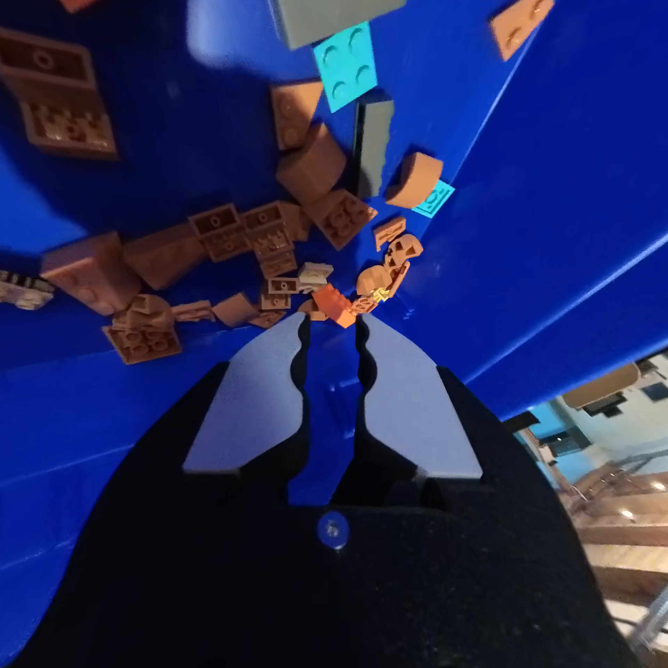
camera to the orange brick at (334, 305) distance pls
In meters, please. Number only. 0.154
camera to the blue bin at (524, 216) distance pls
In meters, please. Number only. 0.111
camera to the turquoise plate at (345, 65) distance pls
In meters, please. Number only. 0.079
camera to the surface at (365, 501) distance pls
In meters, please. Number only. 0.082
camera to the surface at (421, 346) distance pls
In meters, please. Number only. 0.178
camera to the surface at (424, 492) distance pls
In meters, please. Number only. 0.065
